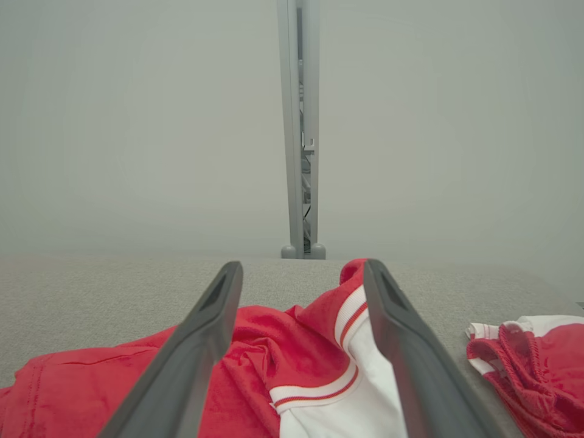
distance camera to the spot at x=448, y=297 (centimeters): 37
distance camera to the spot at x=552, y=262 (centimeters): 73
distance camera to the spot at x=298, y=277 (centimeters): 42
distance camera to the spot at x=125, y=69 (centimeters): 65
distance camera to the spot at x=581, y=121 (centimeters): 60
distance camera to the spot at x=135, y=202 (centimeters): 77
